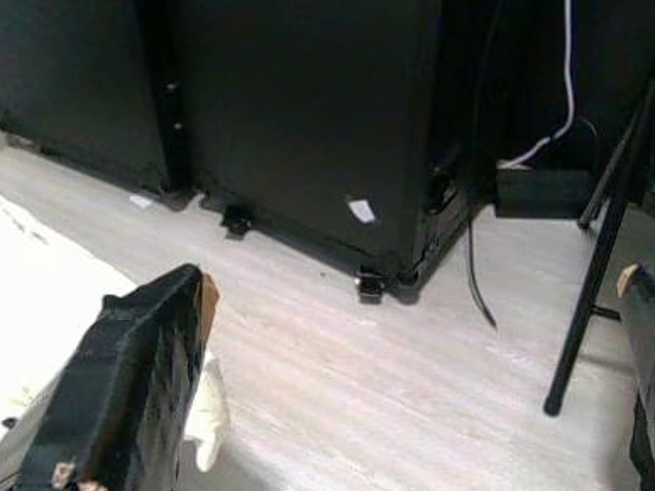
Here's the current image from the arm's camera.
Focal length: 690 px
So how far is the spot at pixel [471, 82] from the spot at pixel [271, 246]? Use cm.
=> Approximately 47.1 centimetres.
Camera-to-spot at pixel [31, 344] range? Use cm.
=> Approximately 48.9 centimetres.
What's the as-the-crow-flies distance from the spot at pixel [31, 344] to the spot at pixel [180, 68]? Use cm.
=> Approximately 65.8 centimetres.
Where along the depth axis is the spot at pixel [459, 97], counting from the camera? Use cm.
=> Approximately 91.0 centimetres.
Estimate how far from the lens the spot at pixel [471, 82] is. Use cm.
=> Approximately 92.3 centimetres.
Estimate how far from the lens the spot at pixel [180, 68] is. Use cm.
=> Approximately 105.1 centimetres.
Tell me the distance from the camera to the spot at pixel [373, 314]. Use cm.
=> Approximately 111.3 centimetres.
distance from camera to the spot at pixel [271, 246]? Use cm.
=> Approximately 121.6 centimetres.
